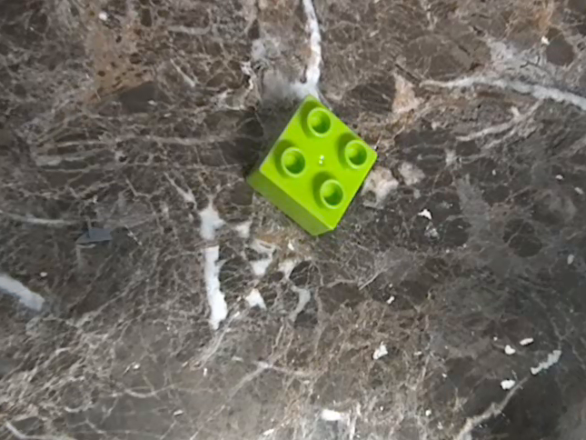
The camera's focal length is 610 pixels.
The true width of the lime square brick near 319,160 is three centimetres.
